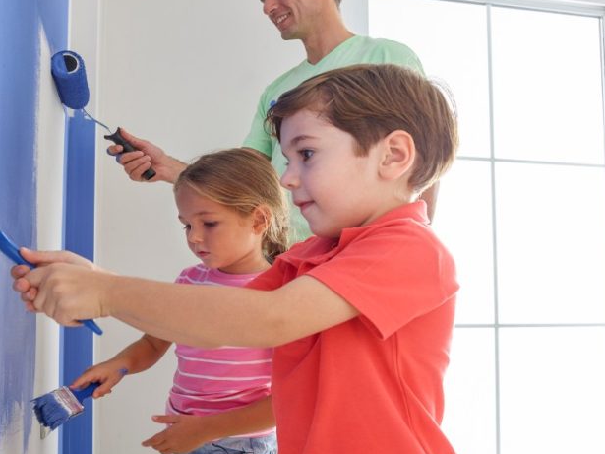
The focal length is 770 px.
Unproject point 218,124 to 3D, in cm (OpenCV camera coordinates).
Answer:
(-25, -30, 227)

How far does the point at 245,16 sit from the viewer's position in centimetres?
233

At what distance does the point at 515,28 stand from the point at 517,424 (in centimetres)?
135

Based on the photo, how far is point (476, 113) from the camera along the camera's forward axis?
266cm

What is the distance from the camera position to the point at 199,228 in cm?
125

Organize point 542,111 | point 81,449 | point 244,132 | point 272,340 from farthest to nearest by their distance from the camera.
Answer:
point 542,111 > point 244,132 > point 81,449 > point 272,340

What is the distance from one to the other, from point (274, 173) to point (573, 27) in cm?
187

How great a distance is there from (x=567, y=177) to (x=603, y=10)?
0.61 meters

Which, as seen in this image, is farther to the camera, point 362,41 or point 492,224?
point 492,224

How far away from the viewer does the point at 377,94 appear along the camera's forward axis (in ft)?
2.93

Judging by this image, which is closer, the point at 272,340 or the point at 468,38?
the point at 272,340

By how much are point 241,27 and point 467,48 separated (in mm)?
819

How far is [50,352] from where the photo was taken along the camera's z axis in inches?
45.7

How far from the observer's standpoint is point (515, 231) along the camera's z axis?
8.75 feet

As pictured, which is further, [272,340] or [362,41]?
[362,41]

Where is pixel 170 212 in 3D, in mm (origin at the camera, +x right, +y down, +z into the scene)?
(-378, -42, 2212)

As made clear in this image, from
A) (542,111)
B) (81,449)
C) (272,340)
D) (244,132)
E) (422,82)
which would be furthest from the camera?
(542,111)

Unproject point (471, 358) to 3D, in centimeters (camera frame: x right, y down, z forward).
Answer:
(56, 44, 259)

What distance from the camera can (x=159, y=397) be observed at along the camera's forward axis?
2.15m

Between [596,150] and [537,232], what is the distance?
0.38 metres

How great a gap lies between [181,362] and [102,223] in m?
0.96

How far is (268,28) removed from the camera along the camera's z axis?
2341 millimetres

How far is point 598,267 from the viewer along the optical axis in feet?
8.93
